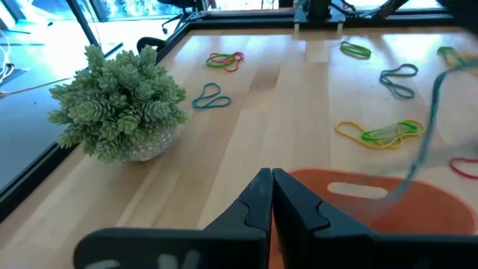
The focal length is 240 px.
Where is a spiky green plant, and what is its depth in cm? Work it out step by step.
Position in the image: (122, 96)
Edge pixels: (116, 160), (119, 53)
Span in the image = √((119 - 116)² + (160 - 53)²) = 107 px
Physical span ≈ 12.3 cm
Depth = focal length × physical span / span in the image = 240 × 12.3 / 107 = 27.6 cm
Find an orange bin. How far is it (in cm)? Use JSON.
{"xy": [429, 211], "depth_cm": 18.3}
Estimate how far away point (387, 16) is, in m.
0.591
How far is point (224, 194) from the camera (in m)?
0.289
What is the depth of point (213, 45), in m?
0.616
